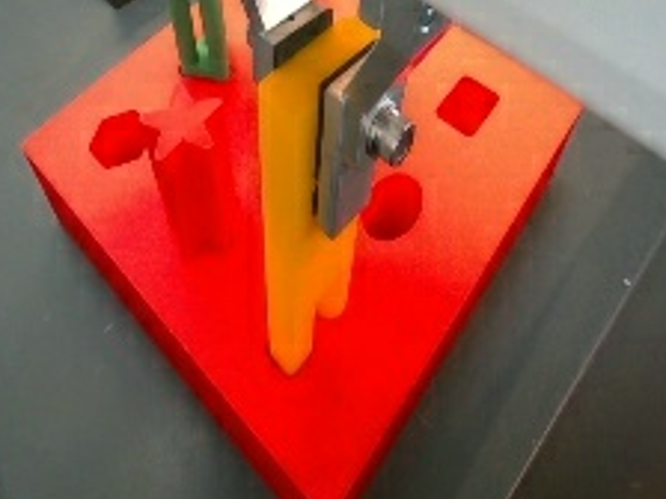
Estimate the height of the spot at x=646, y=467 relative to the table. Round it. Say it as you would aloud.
seven centimetres
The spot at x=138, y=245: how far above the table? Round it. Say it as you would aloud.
five centimetres
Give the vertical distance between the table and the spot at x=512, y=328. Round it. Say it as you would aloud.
zero centimetres
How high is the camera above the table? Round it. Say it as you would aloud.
twenty-three centimetres
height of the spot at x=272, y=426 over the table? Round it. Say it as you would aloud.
five centimetres
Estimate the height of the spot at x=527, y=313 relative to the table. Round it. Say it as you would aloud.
zero centimetres
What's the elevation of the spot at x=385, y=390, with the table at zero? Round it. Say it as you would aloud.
five centimetres
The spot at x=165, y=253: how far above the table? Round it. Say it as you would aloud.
five centimetres
